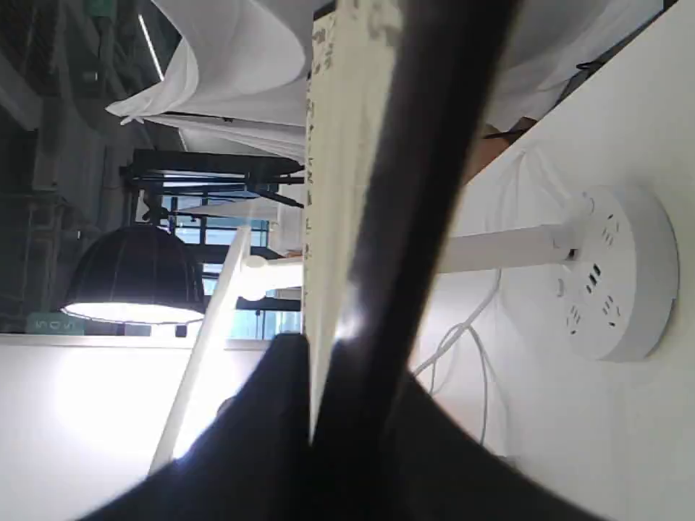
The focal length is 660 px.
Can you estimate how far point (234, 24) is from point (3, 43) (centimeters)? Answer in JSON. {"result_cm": 307.2}
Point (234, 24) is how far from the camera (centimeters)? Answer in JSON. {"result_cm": 202.1}
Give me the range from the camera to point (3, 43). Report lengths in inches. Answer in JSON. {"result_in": 169.3}
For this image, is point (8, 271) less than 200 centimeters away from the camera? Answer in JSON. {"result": false}
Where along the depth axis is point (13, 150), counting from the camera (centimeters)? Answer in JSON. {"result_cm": 444.2}
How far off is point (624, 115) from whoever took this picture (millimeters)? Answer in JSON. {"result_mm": 556}
